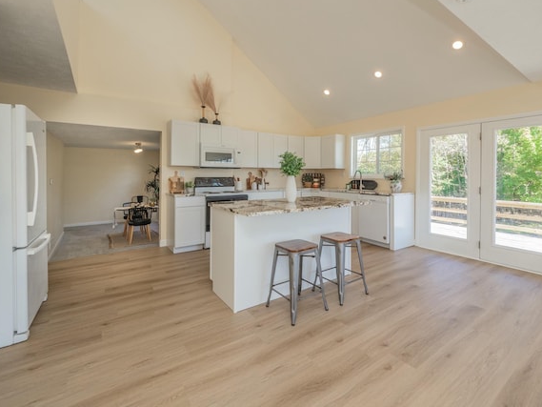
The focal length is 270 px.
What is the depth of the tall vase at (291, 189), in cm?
293.2
